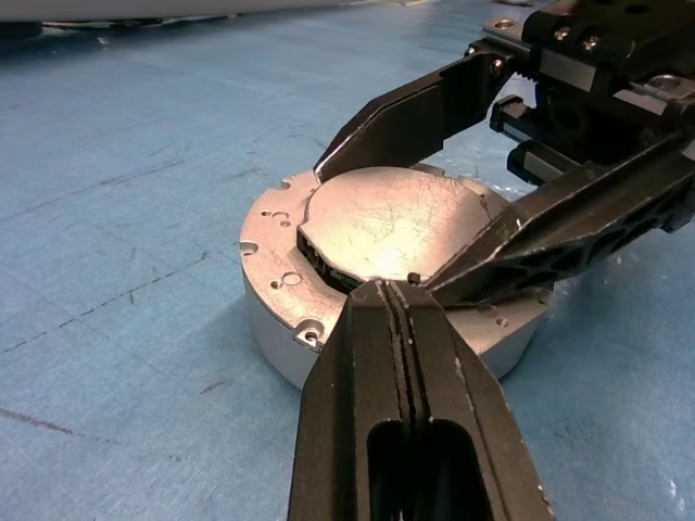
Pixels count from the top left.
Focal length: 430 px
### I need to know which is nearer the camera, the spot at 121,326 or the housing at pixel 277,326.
housing at pixel 277,326

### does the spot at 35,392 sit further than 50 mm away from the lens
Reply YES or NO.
YES

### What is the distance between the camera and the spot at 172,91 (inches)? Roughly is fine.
13

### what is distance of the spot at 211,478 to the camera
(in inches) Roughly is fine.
4

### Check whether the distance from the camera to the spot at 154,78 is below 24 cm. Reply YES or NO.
NO

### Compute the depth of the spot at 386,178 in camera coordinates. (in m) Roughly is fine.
0.14

